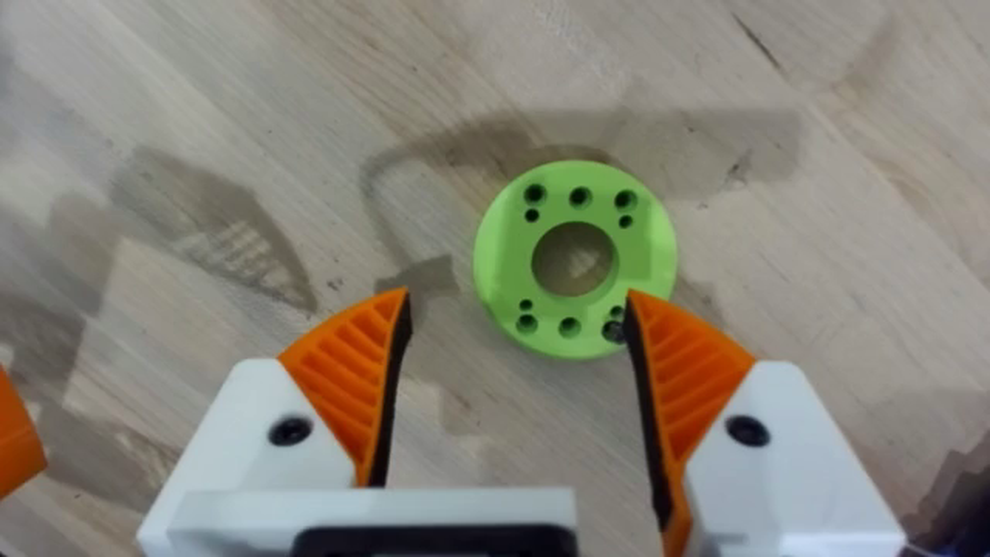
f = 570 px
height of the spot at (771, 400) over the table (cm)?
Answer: 17 centimeters
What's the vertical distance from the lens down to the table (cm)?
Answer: 26 centimeters
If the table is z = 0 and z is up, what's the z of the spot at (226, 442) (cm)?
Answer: 18 centimeters
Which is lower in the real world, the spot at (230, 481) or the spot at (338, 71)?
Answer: The spot at (338, 71)
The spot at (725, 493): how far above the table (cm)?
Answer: 19 centimeters
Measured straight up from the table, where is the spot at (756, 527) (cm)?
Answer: 19 centimeters
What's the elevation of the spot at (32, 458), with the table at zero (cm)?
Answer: 15 centimeters
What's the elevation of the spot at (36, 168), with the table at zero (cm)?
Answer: 0 centimeters
